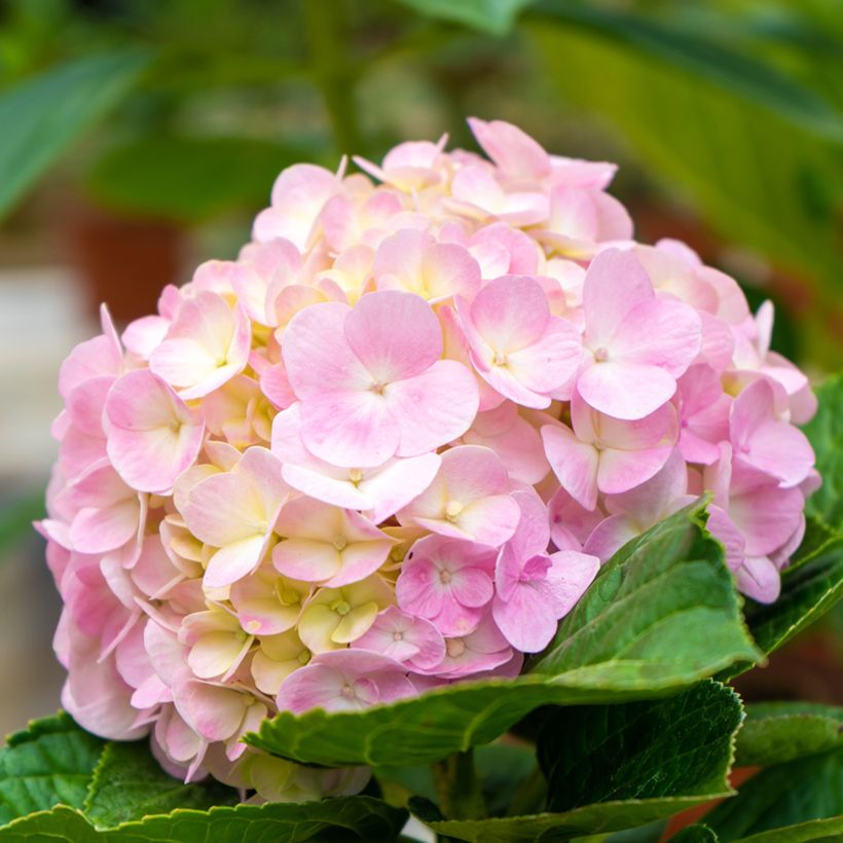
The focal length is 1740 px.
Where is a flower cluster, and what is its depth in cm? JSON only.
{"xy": [397, 446], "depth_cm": 37.3}
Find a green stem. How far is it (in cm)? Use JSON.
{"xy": [459, 786], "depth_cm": 42.5}
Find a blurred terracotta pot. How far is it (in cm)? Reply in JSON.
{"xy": [123, 258], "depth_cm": 146.5}
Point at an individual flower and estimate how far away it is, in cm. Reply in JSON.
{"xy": [376, 380], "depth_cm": 38.0}
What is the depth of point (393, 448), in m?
0.372
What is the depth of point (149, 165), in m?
0.936
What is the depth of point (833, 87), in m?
0.935
